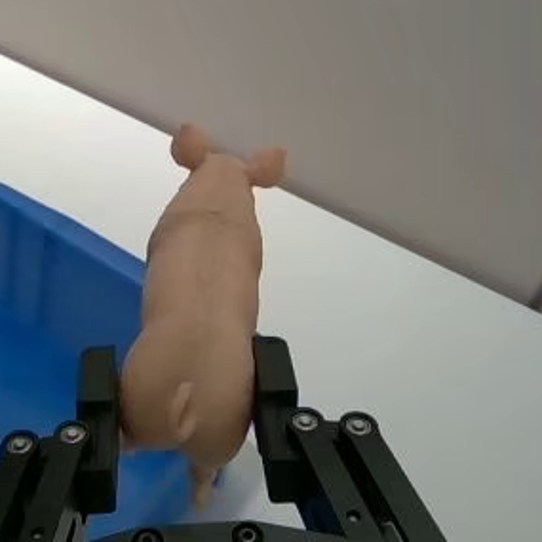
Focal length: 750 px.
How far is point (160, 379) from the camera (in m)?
0.16
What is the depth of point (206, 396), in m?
0.16
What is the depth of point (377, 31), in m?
0.48
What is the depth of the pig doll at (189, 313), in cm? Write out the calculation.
Physical size ≈ 2.6 cm
Opposite edges: (144, 304), (255, 327)
Size in the image = √((255 − 144)² + (327 − 304)²) = 113 px
Depth = focal length × physical size ÷ size in the image = 750 × 2.6 ÷ 113 = 17.3 cm
